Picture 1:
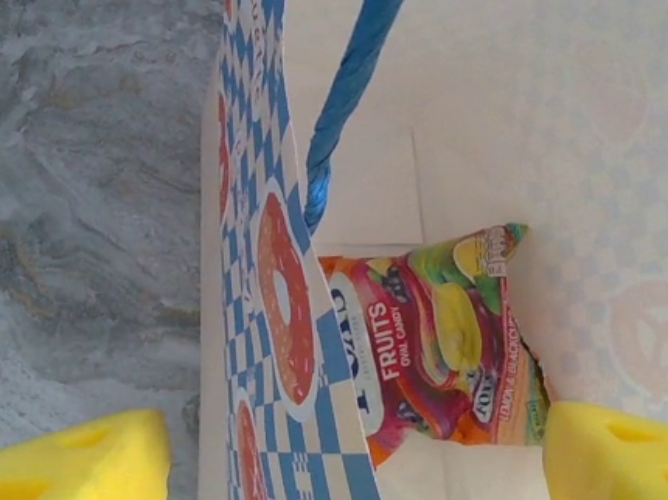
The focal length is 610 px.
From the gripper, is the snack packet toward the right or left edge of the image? right
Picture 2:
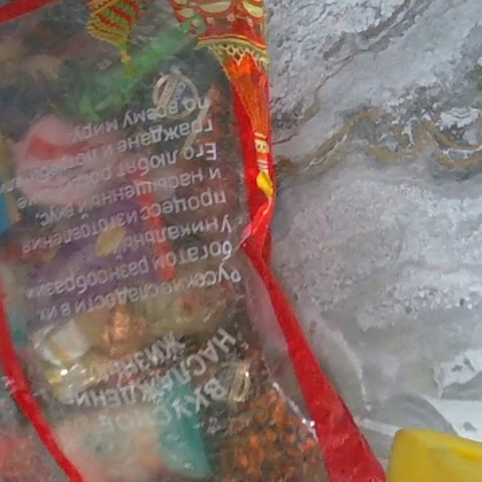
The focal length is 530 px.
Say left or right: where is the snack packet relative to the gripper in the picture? left
